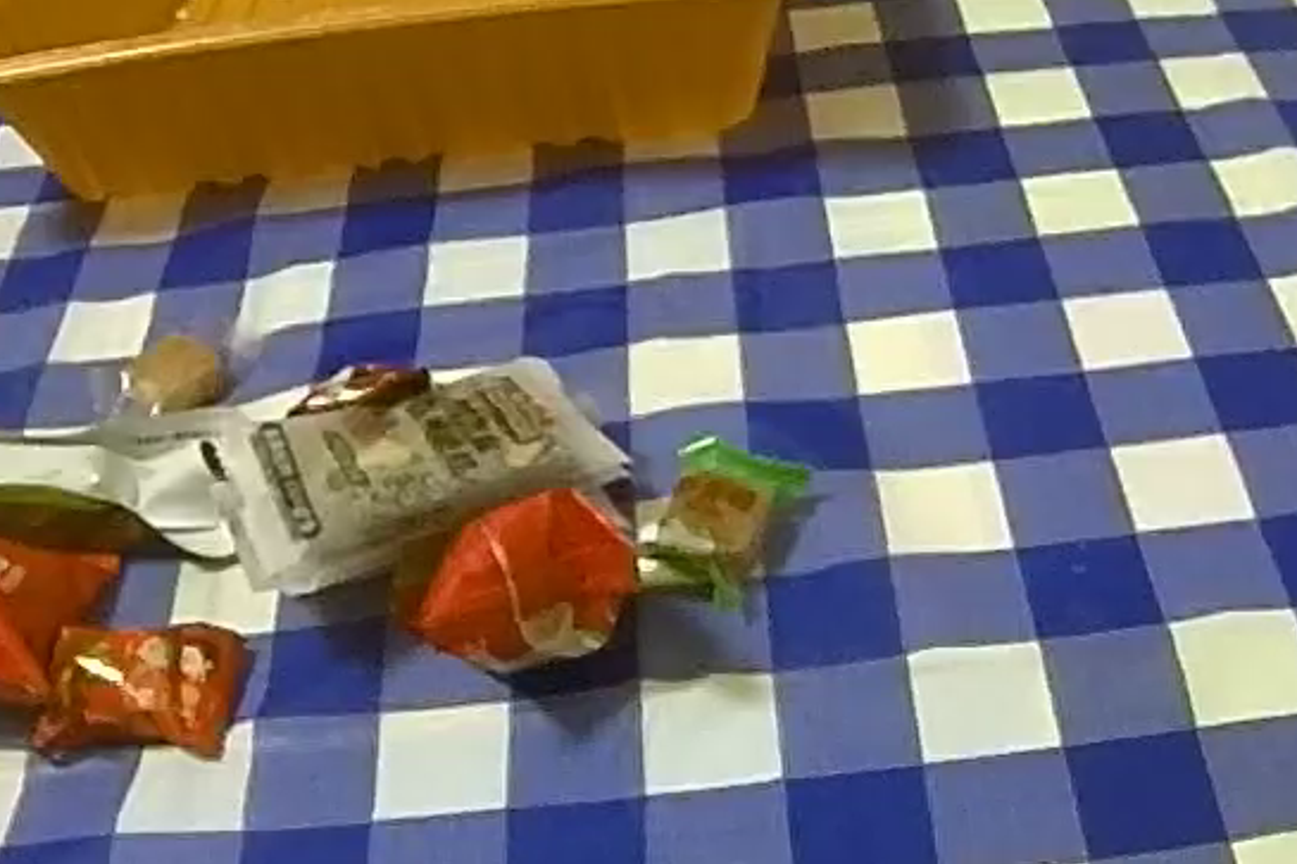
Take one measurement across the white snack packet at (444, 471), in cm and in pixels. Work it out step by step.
Actual size ≈ 8.7 cm
Opposite edges: (223, 508), (613, 443)
Apparent size = √((613 − 223)² + (508 − 443)²) = 395 px
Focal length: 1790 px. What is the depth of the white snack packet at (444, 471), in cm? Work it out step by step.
Distance from the camera = focal length × actual size / apparent size = 1790 × 8.7 / 395 = 39.4 cm
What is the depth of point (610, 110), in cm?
51.6
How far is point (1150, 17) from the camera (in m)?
0.550
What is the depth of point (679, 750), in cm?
35.6
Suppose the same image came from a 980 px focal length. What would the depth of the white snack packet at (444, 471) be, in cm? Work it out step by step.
Distance from the camera = focal length × actual size / apparent size = 980 × 8.7 / 395 = 21.6 cm
